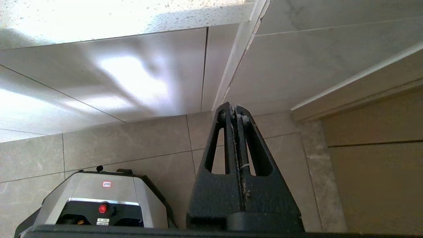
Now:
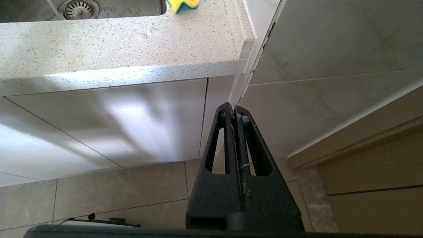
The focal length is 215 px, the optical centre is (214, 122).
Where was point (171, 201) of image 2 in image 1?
[174, 153]
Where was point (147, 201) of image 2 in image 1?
[152, 153]
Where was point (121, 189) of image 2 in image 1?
[126, 142]
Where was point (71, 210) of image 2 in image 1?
[80, 162]
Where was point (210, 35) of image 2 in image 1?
out of view
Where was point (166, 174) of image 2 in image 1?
[168, 127]
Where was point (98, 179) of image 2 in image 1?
[102, 133]
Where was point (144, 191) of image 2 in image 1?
[148, 144]
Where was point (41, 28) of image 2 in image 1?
out of view
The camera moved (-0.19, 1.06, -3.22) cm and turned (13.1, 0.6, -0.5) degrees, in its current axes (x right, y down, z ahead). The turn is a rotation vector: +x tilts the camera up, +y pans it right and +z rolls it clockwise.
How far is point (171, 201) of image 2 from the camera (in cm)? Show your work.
Match in image 1: (174, 153)
Lens distortion: small
Corrected for the turn = (174, 153) rotated by (-13.1, -0.6, 0.5) degrees = (169, 206)
Shift in y = 206 - 201 = 5 px, too small to triangulate
Estimated depth: about 114.9 cm
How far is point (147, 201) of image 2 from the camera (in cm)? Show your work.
Match in image 1: (152, 153)
Lens distortion: small
Corrected for the turn = (152, 153) rotated by (-13.1, -0.6, 0.5) degrees = (145, 205)
Shift in y = 205 - 201 = 4 px, too small to triangulate
Estimated depth: about 114.3 cm
